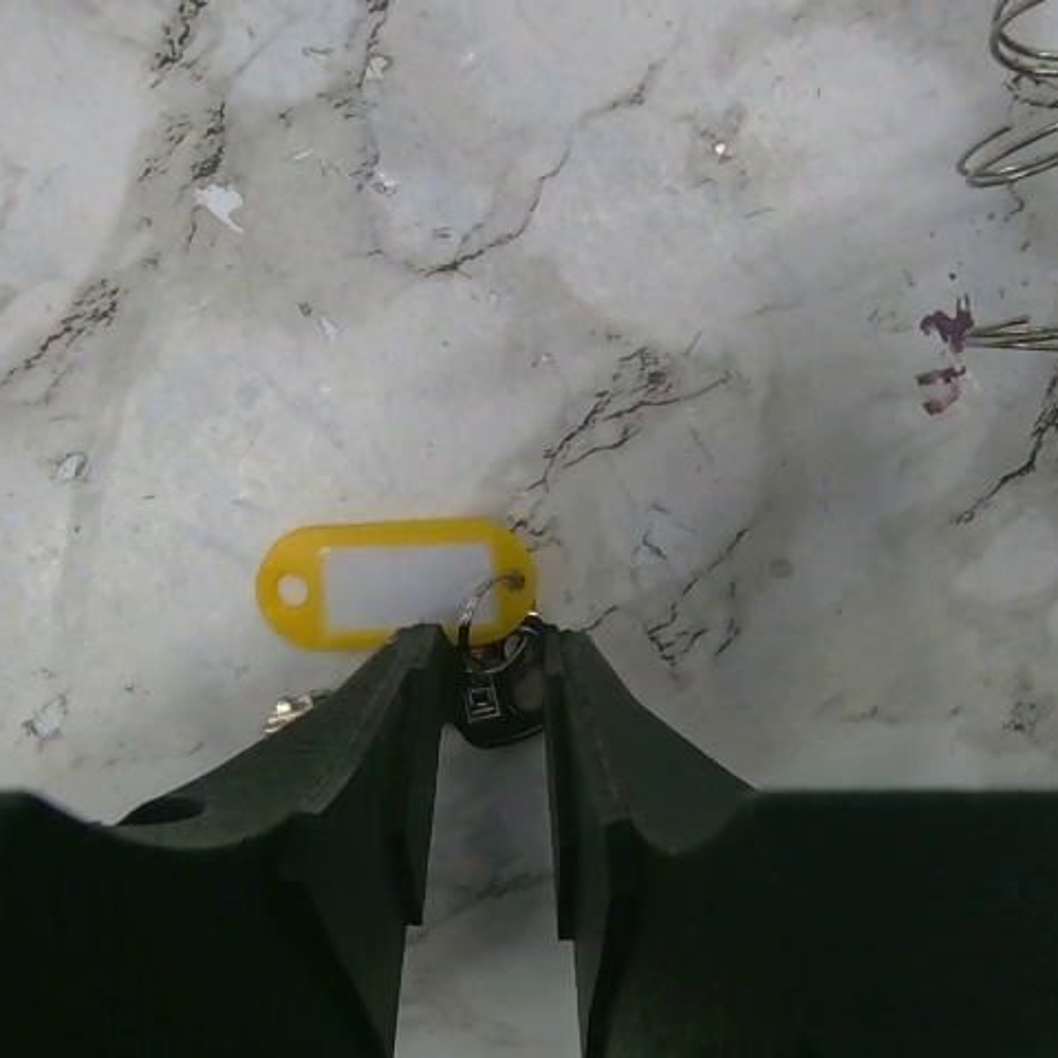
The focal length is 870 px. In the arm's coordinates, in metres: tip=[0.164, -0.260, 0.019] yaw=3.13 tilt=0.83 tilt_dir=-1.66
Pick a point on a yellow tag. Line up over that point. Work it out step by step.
Yellow tag: at (336, 585)
Going straight down, the gripper lands at: (491, 643)
Error right in the image ≈ -0.028 m
Error up in the image ≈ 0.011 m
Image right, in the arm's axes = (cos(yaw), sin(yaw)) = (cos(3.13), sin(3.13)) = (-1.000, 0.012)
Image up, in the arm's axes = (-sin(yaw), cos(yaw)) = (-0.012, -1.000)
Move = error right × image right + error up × image up = -0.028 × (-1.000, 0.012) + 0.011 × (-0.012, -1.000) = (0.028, -0.011) m
New position = tip + move = (0.164, -0.260) + (0.028, -0.011) = (0.192, -0.271) m
Distance to move = √(0.028² + (-0.011)²) = 0.030 m
Already lined up (within 0.02 m)? 0.030 ≥ 0.02, so no
